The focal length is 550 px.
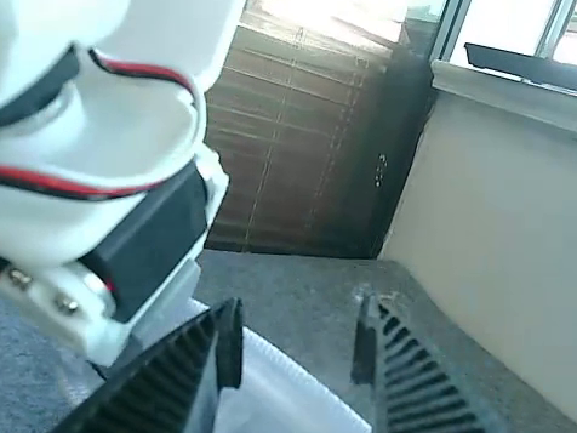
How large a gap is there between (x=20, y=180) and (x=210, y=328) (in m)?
0.049

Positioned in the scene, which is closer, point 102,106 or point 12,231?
point 12,231

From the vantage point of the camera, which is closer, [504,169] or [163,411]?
[163,411]

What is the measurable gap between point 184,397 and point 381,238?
673 mm

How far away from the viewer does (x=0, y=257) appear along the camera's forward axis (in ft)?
0.303

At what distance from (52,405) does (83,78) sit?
295 mm

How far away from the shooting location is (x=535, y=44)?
745 mm

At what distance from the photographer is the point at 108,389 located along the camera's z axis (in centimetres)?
9.3

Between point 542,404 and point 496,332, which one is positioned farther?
point 496,332

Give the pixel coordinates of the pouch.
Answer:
(284,427)

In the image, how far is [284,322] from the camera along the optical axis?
52.0 centimetres

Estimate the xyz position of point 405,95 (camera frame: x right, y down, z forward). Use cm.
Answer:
(14.8, -15.3, 69.1)

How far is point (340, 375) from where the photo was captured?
1.519ft

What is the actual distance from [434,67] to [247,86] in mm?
227

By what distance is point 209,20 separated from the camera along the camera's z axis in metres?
0.122

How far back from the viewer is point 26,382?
0.355m

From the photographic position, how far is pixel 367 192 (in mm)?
734

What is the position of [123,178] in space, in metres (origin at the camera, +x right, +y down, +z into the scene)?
(-0.028, -0.006, 0.091)
